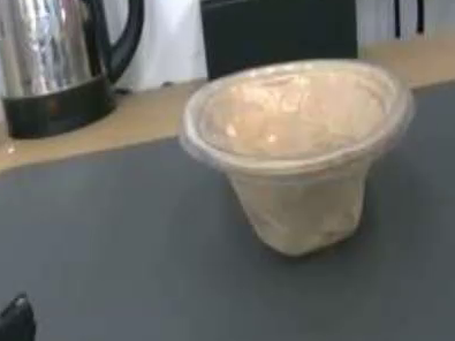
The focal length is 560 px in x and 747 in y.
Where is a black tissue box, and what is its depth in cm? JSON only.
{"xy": [297, 19], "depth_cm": 72.0}
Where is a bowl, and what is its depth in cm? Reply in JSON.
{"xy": [297, 131], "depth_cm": 44.4}
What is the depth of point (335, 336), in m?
0.29
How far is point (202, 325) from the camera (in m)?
0.32
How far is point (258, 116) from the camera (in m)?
0.46
